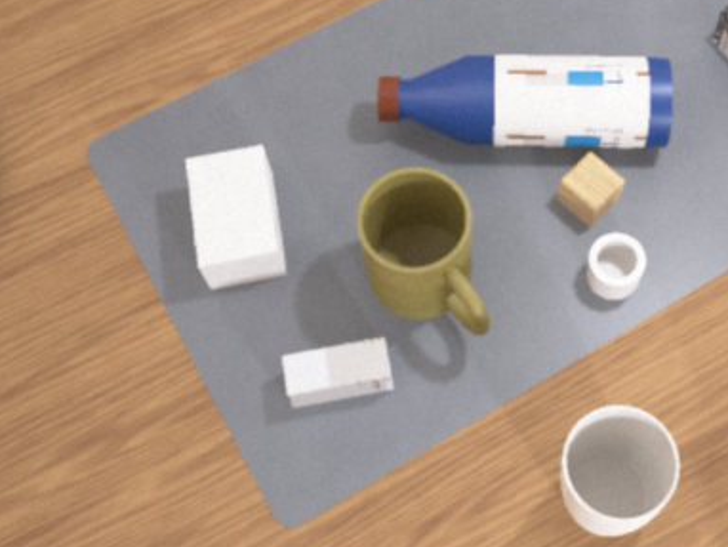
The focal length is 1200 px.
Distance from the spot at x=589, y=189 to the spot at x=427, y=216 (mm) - 104 millimetres
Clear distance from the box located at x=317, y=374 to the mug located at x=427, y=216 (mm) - 24 millimetres
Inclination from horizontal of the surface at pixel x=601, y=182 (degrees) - 1 deg
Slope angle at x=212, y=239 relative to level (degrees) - 0 deg
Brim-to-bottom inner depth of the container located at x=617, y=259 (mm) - 25 millimetres
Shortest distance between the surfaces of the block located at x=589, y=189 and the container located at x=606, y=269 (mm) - 18 millimetres
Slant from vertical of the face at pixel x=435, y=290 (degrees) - 1 deg
